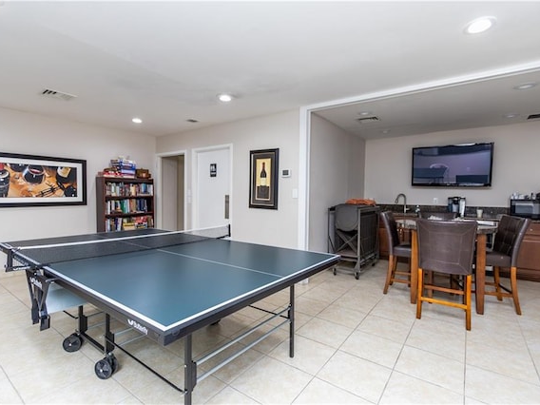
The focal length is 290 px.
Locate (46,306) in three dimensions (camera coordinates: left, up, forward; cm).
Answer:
(144, -67, 184)

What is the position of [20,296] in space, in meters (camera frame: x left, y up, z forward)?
(2.85, -1.07, 3.28)

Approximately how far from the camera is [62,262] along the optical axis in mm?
1862

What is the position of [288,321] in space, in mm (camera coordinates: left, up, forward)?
(-153, -983, 2372)

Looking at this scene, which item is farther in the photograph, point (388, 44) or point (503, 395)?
point (388, 44)

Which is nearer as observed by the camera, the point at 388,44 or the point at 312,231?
the point at 388,44

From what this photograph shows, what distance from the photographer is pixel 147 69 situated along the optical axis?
271 cm

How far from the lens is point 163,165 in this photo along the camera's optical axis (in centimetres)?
590

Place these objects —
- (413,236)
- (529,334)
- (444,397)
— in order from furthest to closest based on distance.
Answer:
(413,236), (529,334), (444,397)

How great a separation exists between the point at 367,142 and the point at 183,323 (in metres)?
5.60

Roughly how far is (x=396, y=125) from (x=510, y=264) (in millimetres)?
2532

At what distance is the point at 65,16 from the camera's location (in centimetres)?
190

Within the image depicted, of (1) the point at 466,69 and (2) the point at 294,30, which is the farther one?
(1) the point at 466,69

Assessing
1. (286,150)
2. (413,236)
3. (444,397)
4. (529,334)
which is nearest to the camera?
(444,397)

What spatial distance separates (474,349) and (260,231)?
2.79m

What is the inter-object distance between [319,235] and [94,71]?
333 centimetres

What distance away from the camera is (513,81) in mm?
2819

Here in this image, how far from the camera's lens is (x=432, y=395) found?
5.66 ft

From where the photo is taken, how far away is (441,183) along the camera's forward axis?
194 inches

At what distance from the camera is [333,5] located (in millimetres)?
1788

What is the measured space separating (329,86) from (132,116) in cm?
298

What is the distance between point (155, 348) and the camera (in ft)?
7.26

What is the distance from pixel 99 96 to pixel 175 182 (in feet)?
9.24
